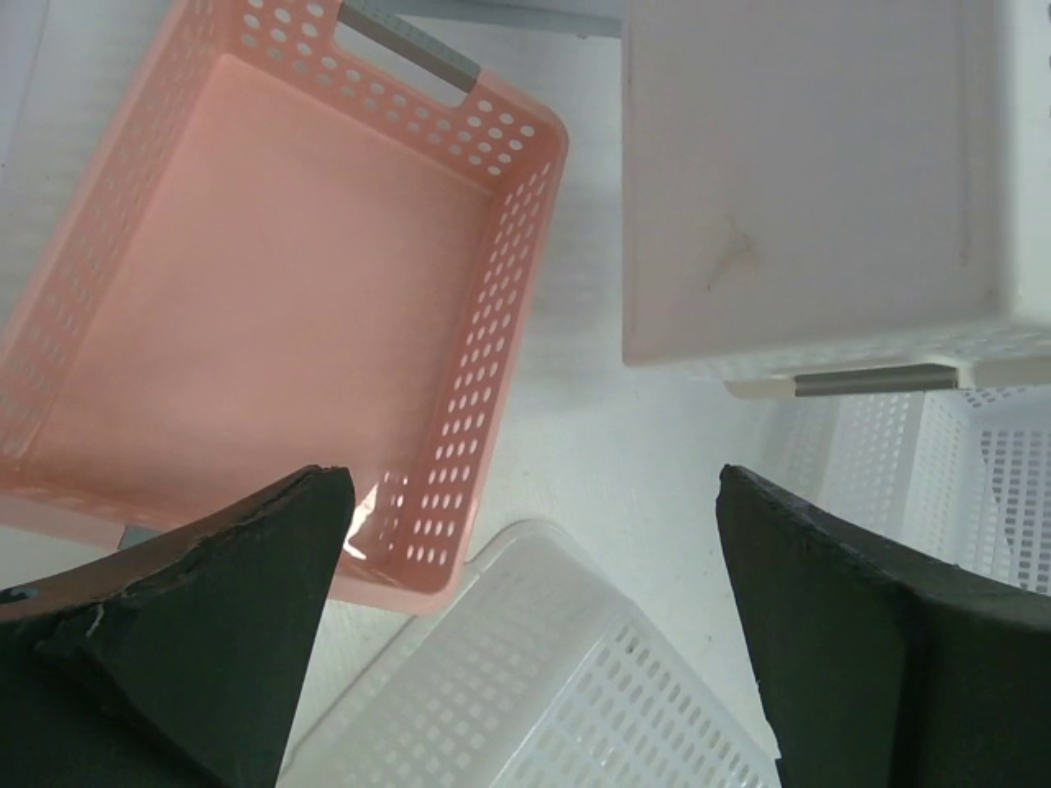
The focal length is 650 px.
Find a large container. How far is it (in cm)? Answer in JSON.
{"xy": [286, 274], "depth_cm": 37.6}
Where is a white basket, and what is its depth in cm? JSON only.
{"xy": [542, 685], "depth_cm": 30.8}
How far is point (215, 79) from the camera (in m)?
0.37
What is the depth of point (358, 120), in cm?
40.9
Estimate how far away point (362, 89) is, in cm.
38.5
